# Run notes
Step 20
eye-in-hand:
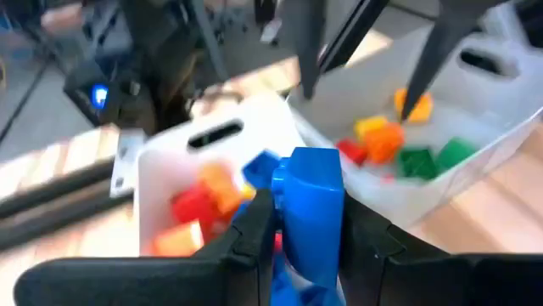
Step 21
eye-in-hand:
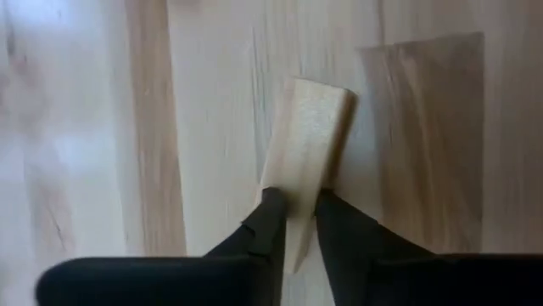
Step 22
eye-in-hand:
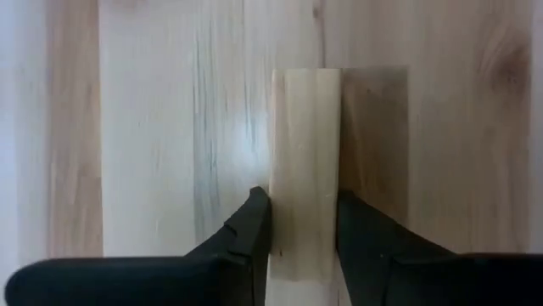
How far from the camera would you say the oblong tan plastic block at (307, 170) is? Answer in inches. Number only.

3.7

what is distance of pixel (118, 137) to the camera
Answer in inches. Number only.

4.8

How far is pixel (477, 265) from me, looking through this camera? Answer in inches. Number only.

1.4

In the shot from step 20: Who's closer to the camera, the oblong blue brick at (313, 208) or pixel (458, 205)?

oblong blue brick at (313, 208)

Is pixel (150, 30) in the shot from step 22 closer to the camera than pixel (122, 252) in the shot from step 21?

yes

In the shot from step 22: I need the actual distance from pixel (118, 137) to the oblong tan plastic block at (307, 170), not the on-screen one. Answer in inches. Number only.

3.3

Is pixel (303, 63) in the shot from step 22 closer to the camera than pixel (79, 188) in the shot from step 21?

yes

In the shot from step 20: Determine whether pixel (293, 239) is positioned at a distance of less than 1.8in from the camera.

no

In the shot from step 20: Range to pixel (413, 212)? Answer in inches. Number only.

8.4

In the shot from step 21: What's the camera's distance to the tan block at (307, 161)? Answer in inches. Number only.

3.9

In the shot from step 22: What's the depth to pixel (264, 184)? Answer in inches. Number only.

4.4

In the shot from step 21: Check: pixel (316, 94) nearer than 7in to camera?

yes

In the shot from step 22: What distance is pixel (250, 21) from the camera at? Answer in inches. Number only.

4.4

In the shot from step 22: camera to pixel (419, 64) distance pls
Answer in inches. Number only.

4.1

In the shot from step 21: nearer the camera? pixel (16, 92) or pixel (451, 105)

pixel (451, 105)

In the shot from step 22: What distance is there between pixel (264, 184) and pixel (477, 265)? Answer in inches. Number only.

3.3

